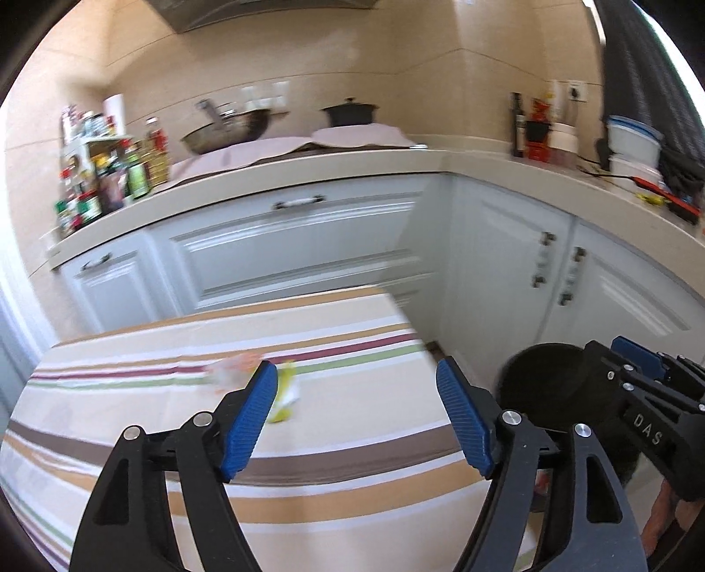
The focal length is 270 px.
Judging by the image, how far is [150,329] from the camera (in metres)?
0.344

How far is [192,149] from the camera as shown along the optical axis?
0.644 m

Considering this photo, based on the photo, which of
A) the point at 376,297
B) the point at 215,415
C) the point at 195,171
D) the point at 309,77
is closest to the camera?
the point at 215,415

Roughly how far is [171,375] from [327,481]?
230 mm

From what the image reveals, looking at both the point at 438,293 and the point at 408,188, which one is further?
the point at 438,293

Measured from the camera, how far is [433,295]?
0.890m

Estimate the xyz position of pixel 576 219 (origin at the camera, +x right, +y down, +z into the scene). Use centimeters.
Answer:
(38.6, -13.4, 34.5)

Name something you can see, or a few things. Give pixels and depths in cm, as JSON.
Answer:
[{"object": "striped tablecloth", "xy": [352, 423], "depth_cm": 21.7}, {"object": "beige countertop", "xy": [309, 172], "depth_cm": 56.1}, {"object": "black pot", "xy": [348, 113], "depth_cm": 73.6}, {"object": "bin", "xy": [541, 379], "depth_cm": 37.0}, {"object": "wok", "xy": [229, 126], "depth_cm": 59.4}]

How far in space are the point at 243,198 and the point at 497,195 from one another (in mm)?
582

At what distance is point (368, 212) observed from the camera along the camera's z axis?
0.672 metres

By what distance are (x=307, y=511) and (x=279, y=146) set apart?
0.702 metres

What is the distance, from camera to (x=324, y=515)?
0.147 metres

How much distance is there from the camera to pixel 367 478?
0.565 ft

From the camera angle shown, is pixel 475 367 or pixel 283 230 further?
pixel 475 367

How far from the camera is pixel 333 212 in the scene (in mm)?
646

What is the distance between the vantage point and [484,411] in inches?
2.98

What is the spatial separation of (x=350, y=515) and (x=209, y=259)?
2.095ft

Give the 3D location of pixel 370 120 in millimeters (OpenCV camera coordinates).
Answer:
(48, -590, 774)
